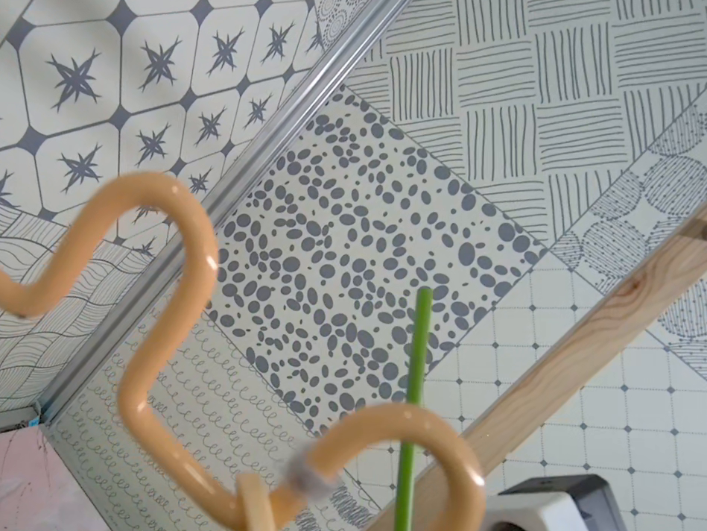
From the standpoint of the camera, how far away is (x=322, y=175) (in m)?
0.687

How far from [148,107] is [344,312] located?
0.338 metres

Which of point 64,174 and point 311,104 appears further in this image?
point 311,104

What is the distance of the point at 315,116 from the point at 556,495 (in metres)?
0.589

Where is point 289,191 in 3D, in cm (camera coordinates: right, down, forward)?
(-9.1, -9.4, 68.8)

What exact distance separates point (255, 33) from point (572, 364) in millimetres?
405

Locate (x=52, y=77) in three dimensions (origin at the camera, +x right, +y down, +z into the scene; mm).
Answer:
(-219, -130, 334)

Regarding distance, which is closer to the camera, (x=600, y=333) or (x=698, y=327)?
(x=600, y=333)

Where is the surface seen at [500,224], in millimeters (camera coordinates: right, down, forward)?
(162, -43, 659)

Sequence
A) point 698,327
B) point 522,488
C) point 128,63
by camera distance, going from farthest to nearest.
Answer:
point 698,327 > point 128,63 > point 522,488

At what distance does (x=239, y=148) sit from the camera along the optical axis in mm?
654

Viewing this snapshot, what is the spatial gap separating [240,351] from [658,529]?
0.491m

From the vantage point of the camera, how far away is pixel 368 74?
70.0 cm

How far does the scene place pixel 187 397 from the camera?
659 millimetres

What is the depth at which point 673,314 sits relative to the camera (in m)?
0.633

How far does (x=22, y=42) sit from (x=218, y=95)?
0.819 ft

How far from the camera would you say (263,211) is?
0.687 meters

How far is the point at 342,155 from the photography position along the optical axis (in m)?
0.688

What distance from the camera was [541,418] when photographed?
1.050 ft

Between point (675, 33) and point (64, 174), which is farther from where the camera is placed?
point (675, 33)

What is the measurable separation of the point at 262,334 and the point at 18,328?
0.305 metres

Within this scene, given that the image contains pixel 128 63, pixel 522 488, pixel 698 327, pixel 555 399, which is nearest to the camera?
pixel 522 488

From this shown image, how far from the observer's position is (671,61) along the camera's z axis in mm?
667
